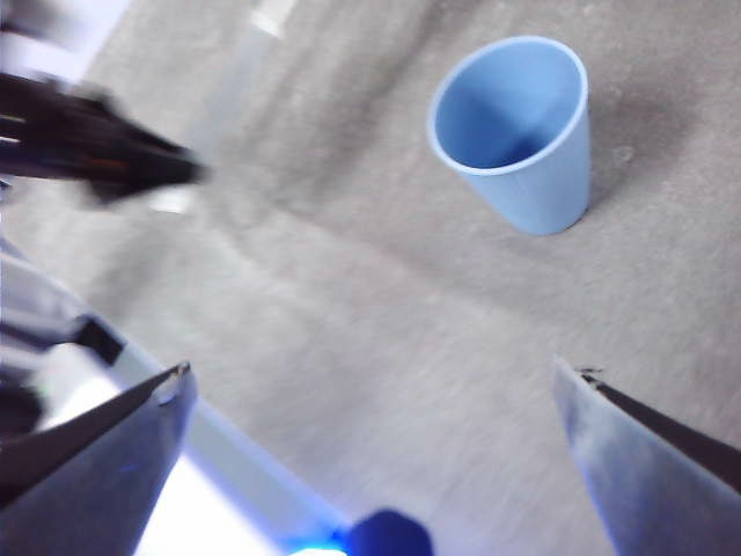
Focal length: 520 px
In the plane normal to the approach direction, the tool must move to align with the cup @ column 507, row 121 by 0.083 m to the right and 0.044 m up.
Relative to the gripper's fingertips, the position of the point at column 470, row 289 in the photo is higher.
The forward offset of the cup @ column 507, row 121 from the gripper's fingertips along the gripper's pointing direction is 0.235 m.
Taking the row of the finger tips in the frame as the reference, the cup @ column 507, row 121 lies above it.
